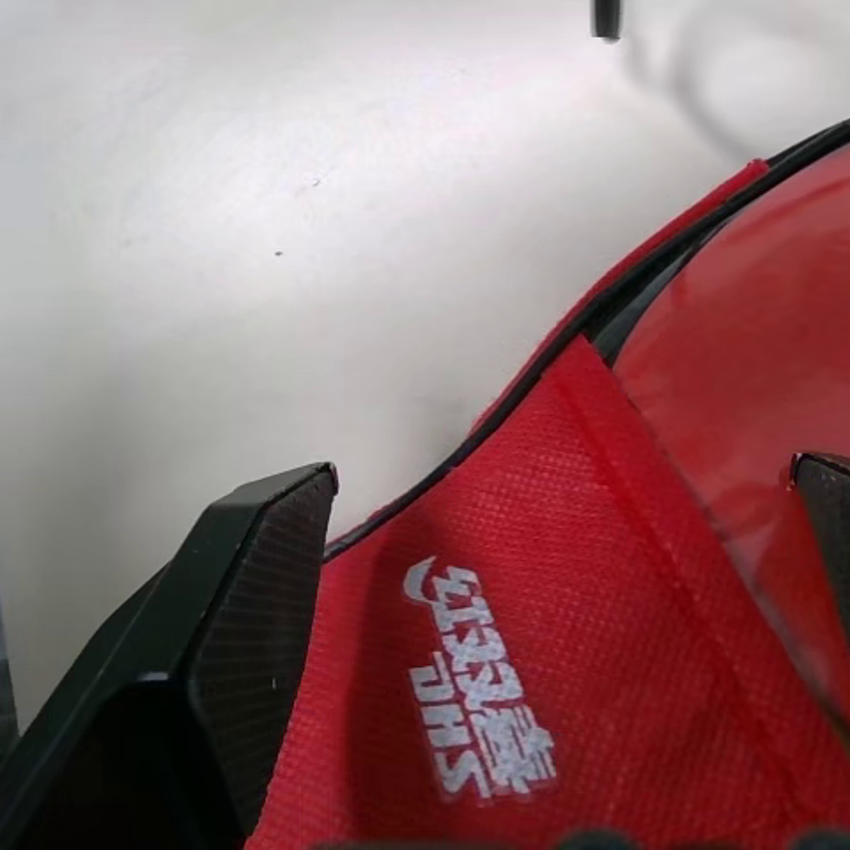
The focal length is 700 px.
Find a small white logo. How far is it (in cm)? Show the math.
Position in the image: (496, 751)
Opposite edges: (441, 576), (505, 792)
Size in the image = √((505 - 441)² + (792 - 576)²) = 225 px
Actual size ≈ 3.1 cm
Depth = focal length · actual size / size in the image = 700 · 3.1 / 225 = 9.6 cm
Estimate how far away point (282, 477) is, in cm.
9.0
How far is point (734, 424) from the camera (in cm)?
10.6
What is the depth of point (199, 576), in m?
0.067
